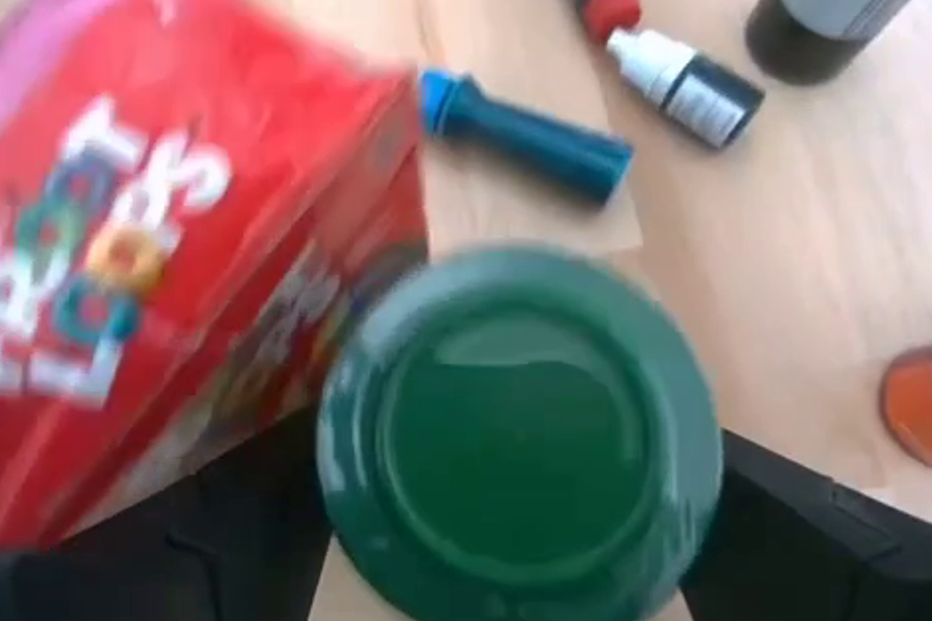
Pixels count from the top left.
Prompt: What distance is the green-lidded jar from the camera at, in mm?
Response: Roughly 71 millimetres.

